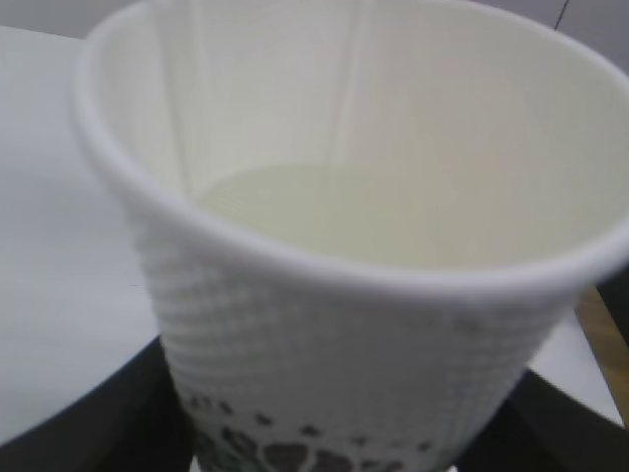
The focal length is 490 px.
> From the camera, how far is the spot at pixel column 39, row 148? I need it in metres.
About 0.271 metres.
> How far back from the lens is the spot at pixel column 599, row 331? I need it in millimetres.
About 202 millimetres.
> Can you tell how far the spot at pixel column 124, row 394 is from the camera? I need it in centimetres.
About 7.5 centimetres.
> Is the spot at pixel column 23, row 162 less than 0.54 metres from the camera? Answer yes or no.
Yes.
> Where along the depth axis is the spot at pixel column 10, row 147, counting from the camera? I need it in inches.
About 10.5 inches.
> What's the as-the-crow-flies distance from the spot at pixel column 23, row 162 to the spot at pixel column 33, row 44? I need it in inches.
About 5.3 inches.
